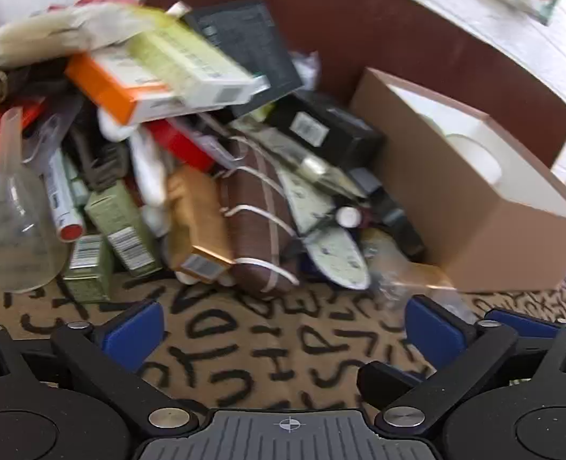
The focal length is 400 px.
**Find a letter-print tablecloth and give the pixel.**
[270, 350]

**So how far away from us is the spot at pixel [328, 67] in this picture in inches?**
20.6 in

